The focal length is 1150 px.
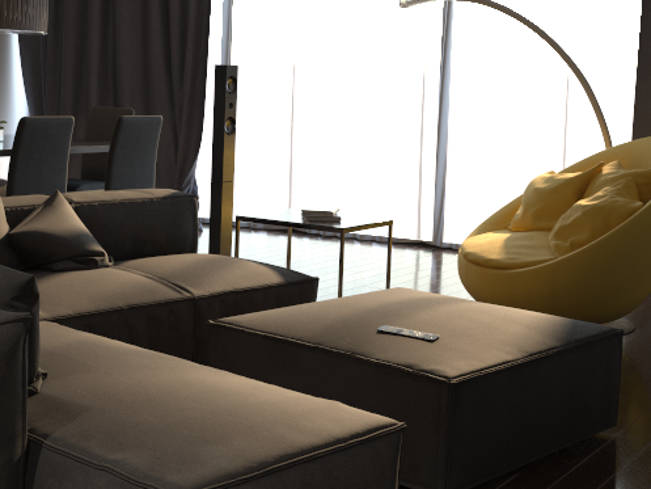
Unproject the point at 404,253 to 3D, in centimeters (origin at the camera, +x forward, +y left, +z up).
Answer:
(823, -56, -6)

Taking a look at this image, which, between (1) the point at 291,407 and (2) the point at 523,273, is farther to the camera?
(2) the point at 523,273

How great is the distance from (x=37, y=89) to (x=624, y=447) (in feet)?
23.6

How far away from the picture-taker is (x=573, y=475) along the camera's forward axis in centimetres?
372

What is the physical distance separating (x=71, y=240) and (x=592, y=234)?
2421mm

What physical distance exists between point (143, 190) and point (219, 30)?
4.05m

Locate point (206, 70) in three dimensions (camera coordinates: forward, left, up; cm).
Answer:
(914, 94, 138)

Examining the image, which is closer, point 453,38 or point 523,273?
point 523,273

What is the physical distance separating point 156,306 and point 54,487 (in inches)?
65.7

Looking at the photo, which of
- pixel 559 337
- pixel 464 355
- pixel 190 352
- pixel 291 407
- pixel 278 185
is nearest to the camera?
pixel 291 407

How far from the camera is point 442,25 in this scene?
8.35 meters

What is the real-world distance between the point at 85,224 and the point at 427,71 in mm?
4016

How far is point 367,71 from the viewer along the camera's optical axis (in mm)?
8585

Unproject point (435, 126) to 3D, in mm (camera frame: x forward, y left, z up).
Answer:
(8455, -814, 871)

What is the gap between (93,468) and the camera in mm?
2603

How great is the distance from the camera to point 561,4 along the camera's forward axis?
7904 mm

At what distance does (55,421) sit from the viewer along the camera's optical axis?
282 cm

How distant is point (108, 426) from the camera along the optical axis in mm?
2765

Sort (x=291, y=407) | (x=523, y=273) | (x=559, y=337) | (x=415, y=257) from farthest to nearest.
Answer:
1. (x=415, y=257)
2. (x=523, y=273)
3. (x=559, y=337)
4. (x=291, y=407)

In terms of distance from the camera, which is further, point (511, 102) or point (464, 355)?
point (511, 102)

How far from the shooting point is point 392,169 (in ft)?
28.4

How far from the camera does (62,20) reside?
9.68 metres

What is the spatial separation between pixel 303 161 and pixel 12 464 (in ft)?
20.9
